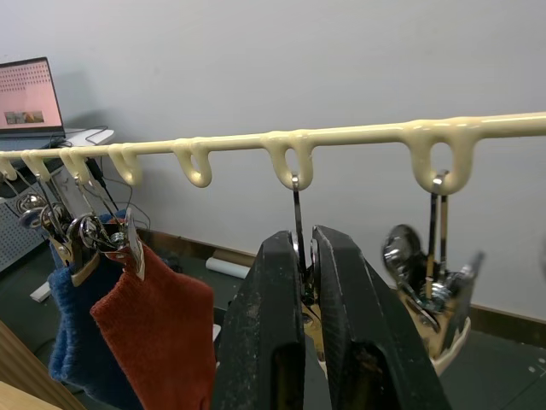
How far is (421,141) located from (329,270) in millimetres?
56

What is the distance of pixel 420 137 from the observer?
104 millimetres

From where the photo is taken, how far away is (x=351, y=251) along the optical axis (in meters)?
0.083

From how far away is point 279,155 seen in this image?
0.122 metres

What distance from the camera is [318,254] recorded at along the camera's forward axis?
91 mm

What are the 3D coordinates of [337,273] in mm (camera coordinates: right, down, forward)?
(14, 16, 74)

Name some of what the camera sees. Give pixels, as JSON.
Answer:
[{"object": "red sock", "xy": [163, 328]}, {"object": "metal clip", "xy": [299, 206]}]

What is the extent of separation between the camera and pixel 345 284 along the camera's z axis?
0.071 meters

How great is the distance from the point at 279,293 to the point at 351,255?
0.072 feet

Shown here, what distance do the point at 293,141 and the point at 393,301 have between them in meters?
0.066

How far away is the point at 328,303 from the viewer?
0.075 meters

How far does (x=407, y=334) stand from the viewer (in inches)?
2.53

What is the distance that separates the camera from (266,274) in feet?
0.243

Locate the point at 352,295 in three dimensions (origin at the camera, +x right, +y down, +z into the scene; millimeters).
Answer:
(16, 19, 69)
